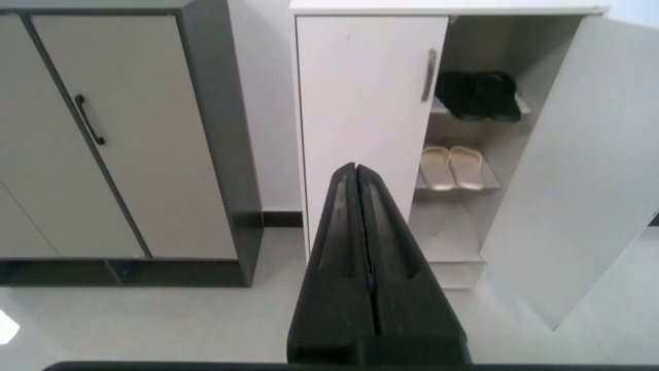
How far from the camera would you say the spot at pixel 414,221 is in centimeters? 94
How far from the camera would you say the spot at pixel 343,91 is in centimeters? 57
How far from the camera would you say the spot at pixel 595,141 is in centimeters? 53
